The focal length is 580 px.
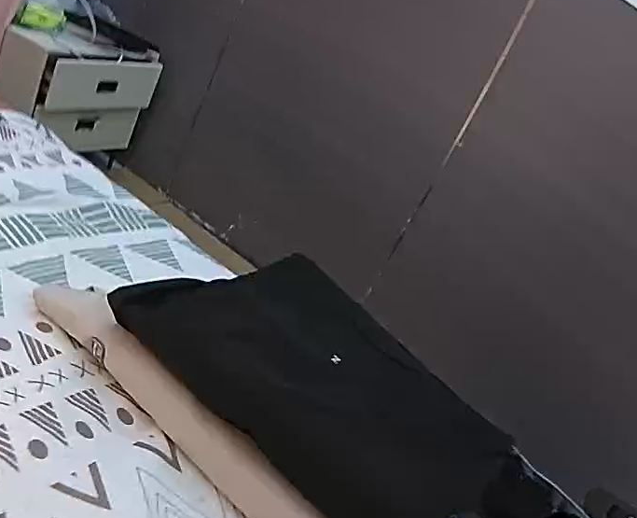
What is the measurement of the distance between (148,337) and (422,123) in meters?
1.083

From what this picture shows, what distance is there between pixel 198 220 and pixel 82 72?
551 mm

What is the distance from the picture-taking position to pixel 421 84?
135.7 cm

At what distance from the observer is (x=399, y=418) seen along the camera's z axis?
0.497 m

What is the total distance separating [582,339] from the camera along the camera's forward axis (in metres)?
1.285

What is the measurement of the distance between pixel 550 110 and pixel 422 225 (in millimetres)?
435

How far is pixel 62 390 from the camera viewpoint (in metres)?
0.425

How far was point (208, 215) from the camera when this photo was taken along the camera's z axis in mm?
1707

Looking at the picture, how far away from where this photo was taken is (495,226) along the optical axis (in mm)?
1342

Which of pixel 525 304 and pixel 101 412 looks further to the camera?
pixel 525 304

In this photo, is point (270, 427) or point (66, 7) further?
point (66, 7)

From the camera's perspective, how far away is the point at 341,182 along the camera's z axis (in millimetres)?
1503

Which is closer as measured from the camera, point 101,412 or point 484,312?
point 101,412

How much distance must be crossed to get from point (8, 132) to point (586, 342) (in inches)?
50.46

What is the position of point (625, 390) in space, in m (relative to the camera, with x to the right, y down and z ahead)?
(0.774, 0.282, 1.249)

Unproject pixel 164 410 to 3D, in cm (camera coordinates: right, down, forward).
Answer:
(-12.4, 12.2, 44.3)

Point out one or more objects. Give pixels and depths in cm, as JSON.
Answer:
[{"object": "folded beige garment", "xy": [242, 465], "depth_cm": 42.1}]

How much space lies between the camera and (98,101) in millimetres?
1504
